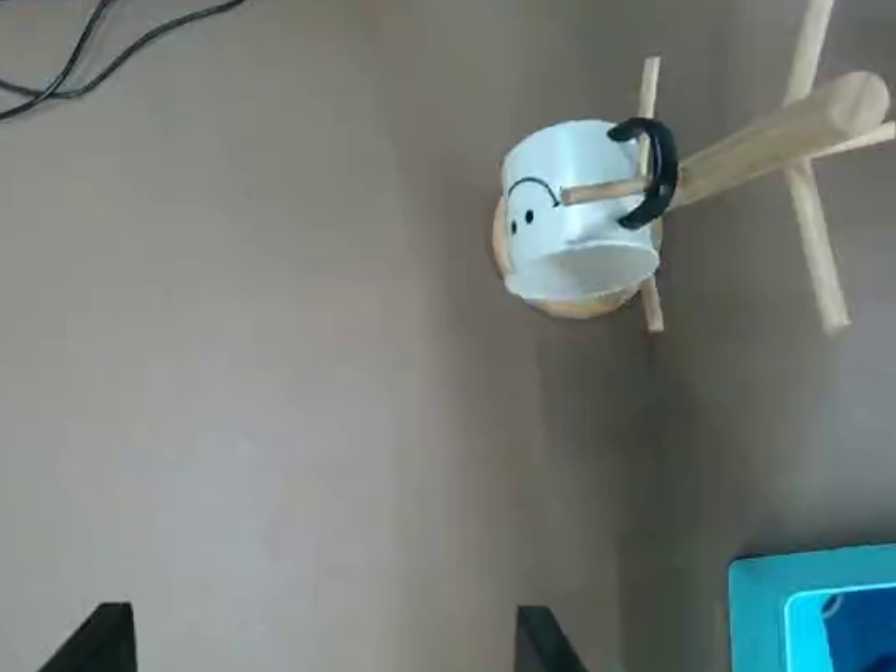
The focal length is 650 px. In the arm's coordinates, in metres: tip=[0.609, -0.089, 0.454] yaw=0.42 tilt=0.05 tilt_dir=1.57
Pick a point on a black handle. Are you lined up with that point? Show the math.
Black handle: pixel (659, 193)
Spot straight below the gripper: (353, 418)
Offset right in the image ≈ 0.172 m
Offset up in the image ≈ 0.150 m
Image right, in the arm's axes = (cos(yaw), sin(yaw)) = (cos(0.42), sin(0.42)) = (0.913, 0.408)
Image up, in the arm's axes = (-sin(yaw), cos(yaw)) = (-0.408, 0.913)
Move = offset right · image right + offset up · image up = 0.172 · (0.913, 0.408) + 0.150 · (-0.408, 0.913) = (0.096, 0.207) m
Goal = tip + move = (0.609, -0.089) + (0.096, 0.207) = (0.705, 0.118) m
Distance to move = √(0.096² + 0.207²) = 0.228 m
Lined up (within 0.02 m)? 0.228 ≥ 0.02, so no
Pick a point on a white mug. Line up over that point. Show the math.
White mug: pixel (570, 251)
Spot straight below the gripper: (353, 418)
Offset right in the image ≈ 0.131 m
Offset up in the image ≈ 0.121 m
Image right, in the arm's axes = (cos(yaw), sin(yaw)) = (cos(0.42), sin(0.42)) = (0.913, 0.408)
Image up, in the arm's axes = (-sin(yaw), cos(yaw)) = (-0.408, 0.913)
Move = offset right · image right + offset up · image up = 0.131 · (0.913, 0.408) + 0.121 · (-0.408, 0.913) = (0.070, 0.164) m
Goal = tip + move = (0.609, -0.089) + (0.070, 0.164) = (0.679, 0.075) m
Distance to move = √(0.070² + 0.164²) = 0.178 m
Lined up already (within 0.02 m)? 0.178 ≥ 0.02, so no
